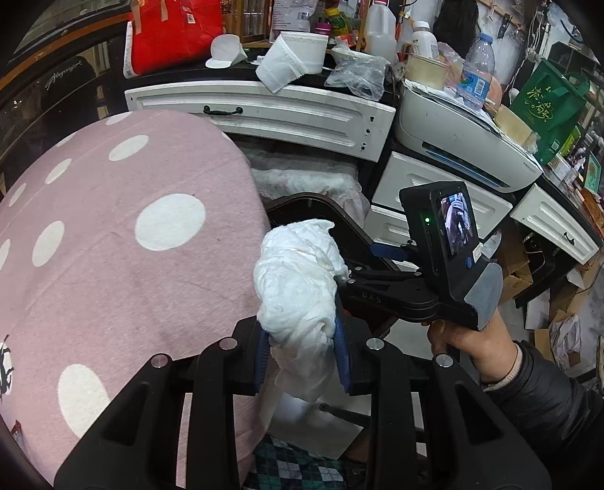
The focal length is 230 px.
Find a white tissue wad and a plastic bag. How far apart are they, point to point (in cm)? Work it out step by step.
White tissue wad: at (298, 264), depth ≈ 10.6 cm
Plastic bag: at (361, 75), depth ≈ 33.3 cm
Offset in the image plane ≈ 33.5 cm
Depth offset = 33.3 - 10.6 = 22.7 cm
Distance = sqrt(offset in the image plane^2 + depth offset^2) = sqrt(33.5^2 + 22.7^2) = 40.5 cm
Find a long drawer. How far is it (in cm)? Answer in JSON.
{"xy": [334, 121], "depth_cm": 44.8}
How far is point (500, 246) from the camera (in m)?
0.823
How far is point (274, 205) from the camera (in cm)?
42.9
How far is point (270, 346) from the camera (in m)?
0.093
